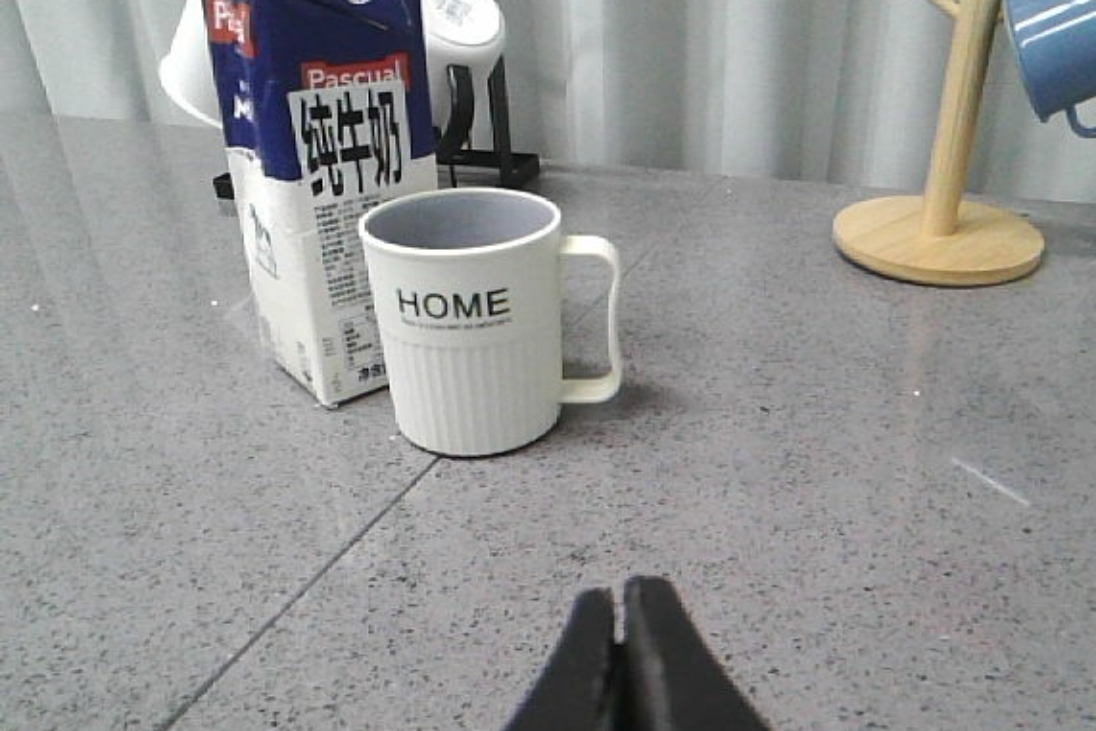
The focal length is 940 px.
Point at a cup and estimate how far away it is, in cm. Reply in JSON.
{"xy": [463, 259], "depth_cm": 35.7}
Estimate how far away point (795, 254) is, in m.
0.610
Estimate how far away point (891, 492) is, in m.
0.382
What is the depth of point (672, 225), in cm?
66.3
